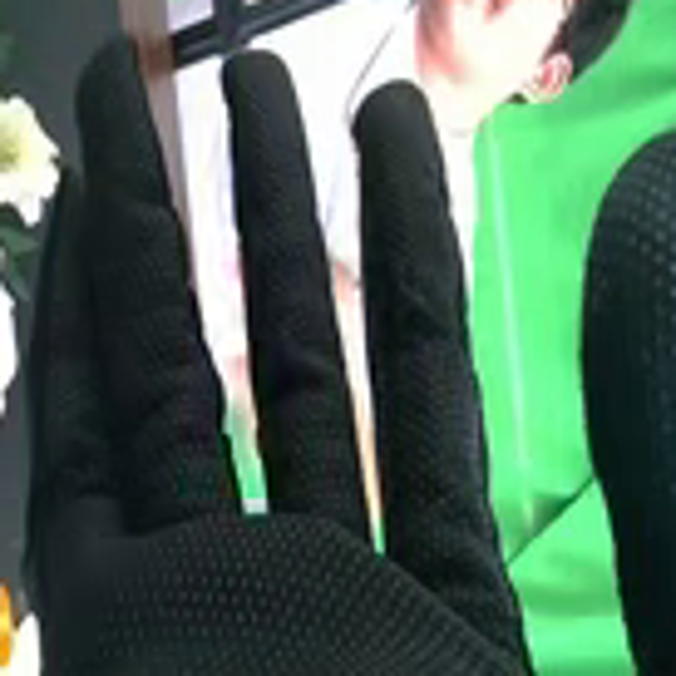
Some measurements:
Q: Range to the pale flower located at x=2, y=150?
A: approx. 0.21 meters
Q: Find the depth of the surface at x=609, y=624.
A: approx. 1.63 meters
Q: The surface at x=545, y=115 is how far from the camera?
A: approx. 1.40 meters
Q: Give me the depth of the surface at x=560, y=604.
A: approx. 1.62 meters
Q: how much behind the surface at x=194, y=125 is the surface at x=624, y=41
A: approx. 0.81 meters
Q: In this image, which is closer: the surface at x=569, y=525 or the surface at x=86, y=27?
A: the surface at x=86, y=27
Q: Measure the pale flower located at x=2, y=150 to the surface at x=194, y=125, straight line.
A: approx. 0.36 meters
